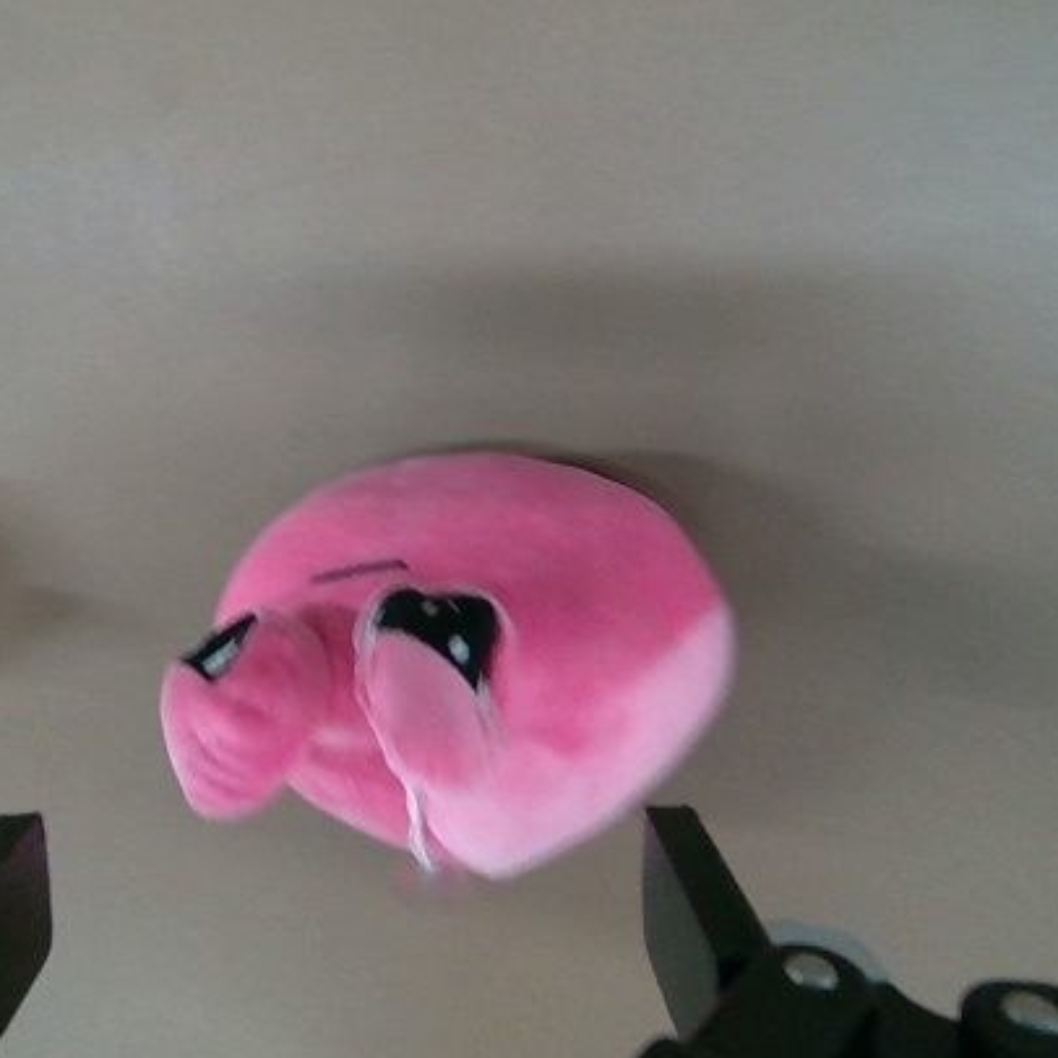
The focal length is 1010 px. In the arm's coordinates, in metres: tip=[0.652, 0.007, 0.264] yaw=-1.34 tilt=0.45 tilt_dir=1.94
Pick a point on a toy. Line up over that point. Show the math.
Toy: at (467, 650)
Where the gripper would land: (597, 570)
Gap right in the picture ≈ -0.015 m
Gap up in the picture ≈ -0.005 m
Picture right, in the arm's axes = (cos(yaw), sin(yaw)) = (cos(-1.34), sin(-1.34)) = (0.229, -0.973)
Picture up, in the arm's axes = (-sin(yaw), cos(yaw)) = (0.973, 0.229)
Move = gap right · picture right + gap up · picture up = -0.015 · (0.229, -0.973) + (-0.005) · (0.973, 0.229) = (-0.008, 0.013) m
New position = tip + move = (0.652, 0.007) + (-0.008, 0.013) = (0.644, 0.020) m
Distance to move = √((-0.008)² + 0.013²) = 0.015 m
Lined up before the move (within 0.02 m)? 0.015 < 0.02, so yes
